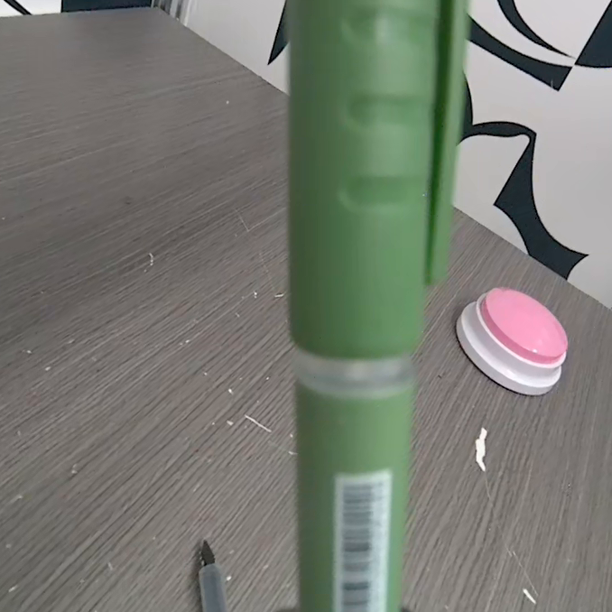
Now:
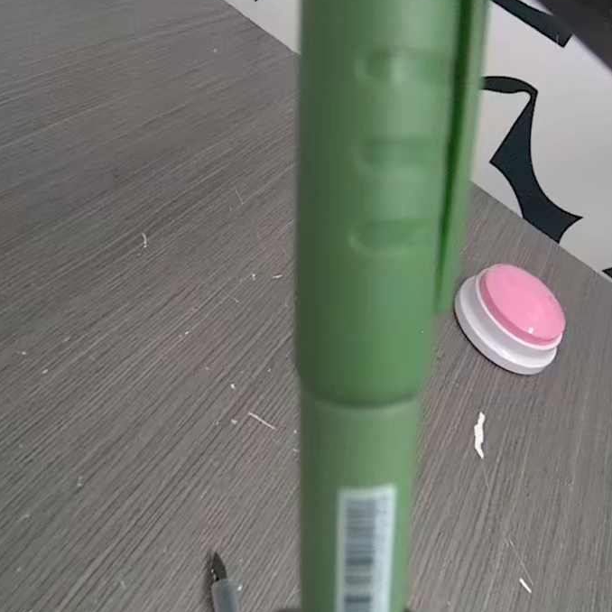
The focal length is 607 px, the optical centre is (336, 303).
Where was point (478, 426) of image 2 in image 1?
[480, 440]
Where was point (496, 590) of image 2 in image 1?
[498, 599]
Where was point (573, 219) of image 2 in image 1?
[579, 257]
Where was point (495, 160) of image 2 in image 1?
[498, 202]
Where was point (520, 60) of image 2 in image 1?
[516, 105]
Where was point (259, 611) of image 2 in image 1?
[249, 601]
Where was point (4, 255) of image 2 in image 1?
[17, 267]
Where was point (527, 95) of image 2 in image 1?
[526, 137]
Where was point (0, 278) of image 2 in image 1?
[11, 285]
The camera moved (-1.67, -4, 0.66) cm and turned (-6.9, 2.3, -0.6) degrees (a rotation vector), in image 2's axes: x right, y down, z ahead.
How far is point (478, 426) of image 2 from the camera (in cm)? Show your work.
Same point in image 1: (480, 440)
Lens distortion: small, but non-square pixels can throw off triangulation
Estimated depth ≈ 40.3 cm
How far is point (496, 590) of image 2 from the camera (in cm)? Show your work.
Same point in image 1: (498, 599)
Lens distortion: small, but non-square pixels can throw off triangulation
Estimated depth ≈ 33.0 cm
